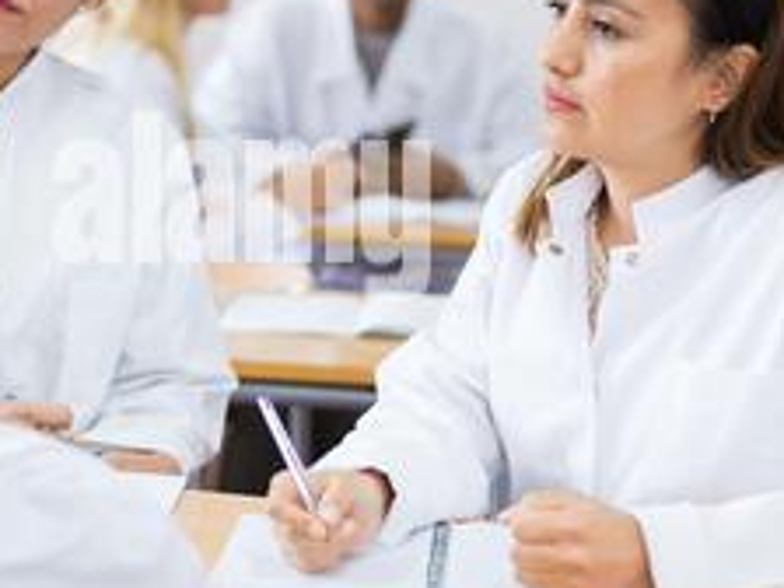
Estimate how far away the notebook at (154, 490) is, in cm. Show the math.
Endpoints: (123, 477), (186, 480)
Physical size ≈ 6.0 cm
Apparent size = √((186 - 123)² + (480 - 477)²) = 63 px
Focal length ≈ 1880 px
Distance = focal length × physical size / apparent size = 1880 × 6.0 / 63 = 179.0 cm
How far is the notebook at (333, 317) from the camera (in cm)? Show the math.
Endpoints: (225, 314), (435, 314)
Physical size ≈ 32.0 cm
Apparent size = 435 - 225 = 210 px
Distance = focal length × physical size / apparent size = 1880 × 32.0 / 210 = 286.5 cm
